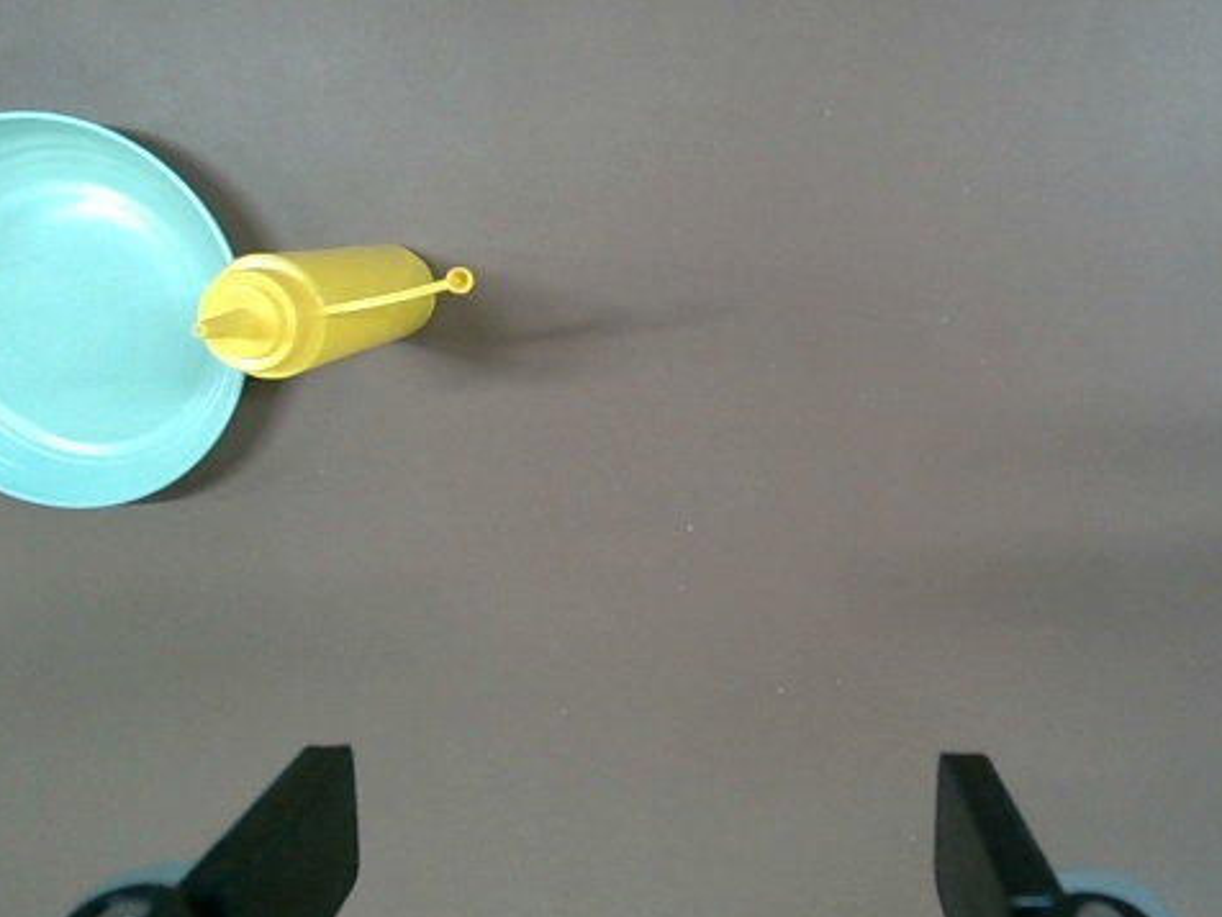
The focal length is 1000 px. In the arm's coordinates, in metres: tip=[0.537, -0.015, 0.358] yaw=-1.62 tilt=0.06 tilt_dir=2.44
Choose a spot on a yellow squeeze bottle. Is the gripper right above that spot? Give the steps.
Yellow squeeze bottle: at (288, 312)
Where the gripper would land: (718, 414)
Offset right in the picture ≈ -0.156 m
Offset up in the picture ≈ 0.064 m
Picture right, in the arm's axes = (cos(yaw), sin(yaw)) = (cos(-1.62), sin(-1.62)) = (-0.049, -0.999)
Picture up, in the arm's axes = (-sin(yaw), cos(yaw)) = (0.999, -0.049)
Move = offset right · picture right + offset up · picture up = -0.156 · (-0.049, -0.999) + 0.064 · (0.999, -0.049) = (0.072, 0.153) m
Target = tip + move = (0.537, -0.015) + (0.072, 0.153) = (0.609, 0.138) m
Distance to move = √(0.072² + 0.153²) = 0.169 m
Lined up (within 0.02 m)? 0.169 ≥ 0.02, so no
